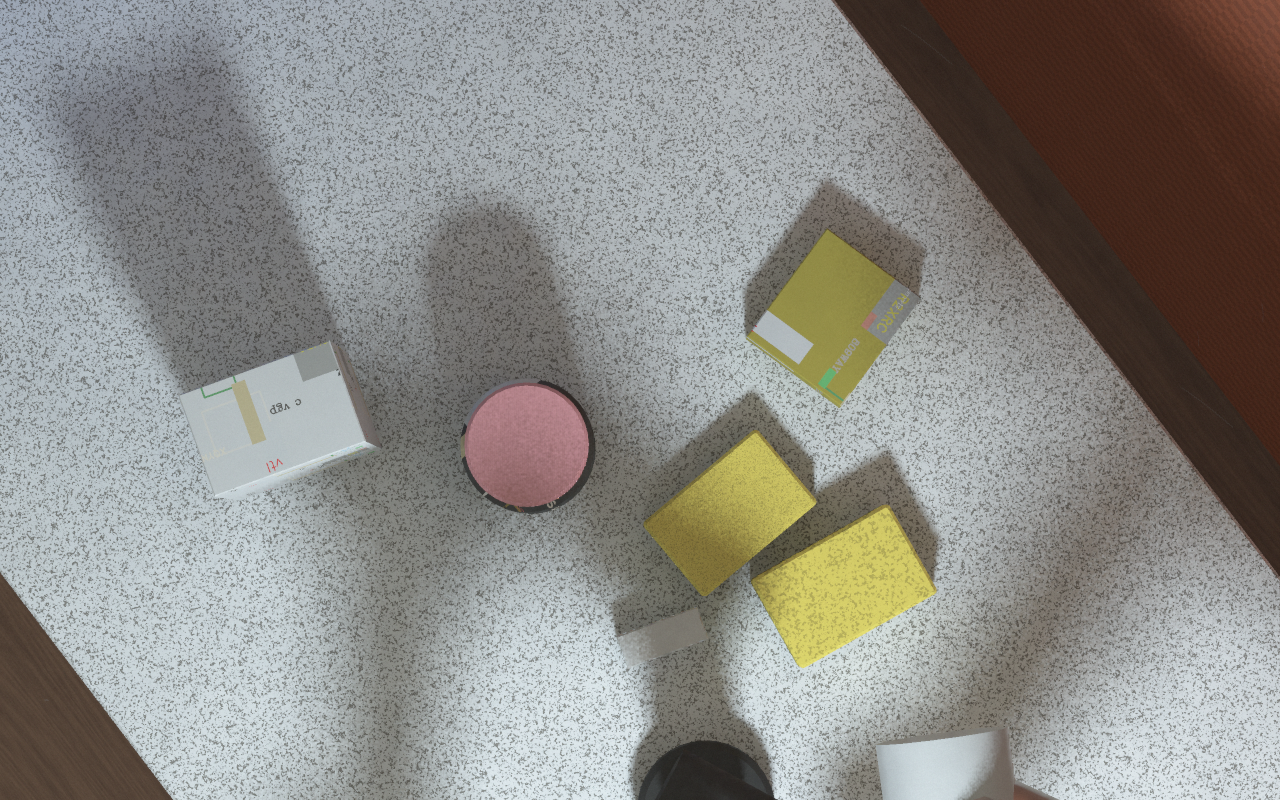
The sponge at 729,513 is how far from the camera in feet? Close to 8.7 ft.
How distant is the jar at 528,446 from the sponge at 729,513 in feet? It's about 0.5 ft.
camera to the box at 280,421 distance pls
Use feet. It's 8.3 ft away.
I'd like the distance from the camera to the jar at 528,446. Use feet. Around 8.5 ft.
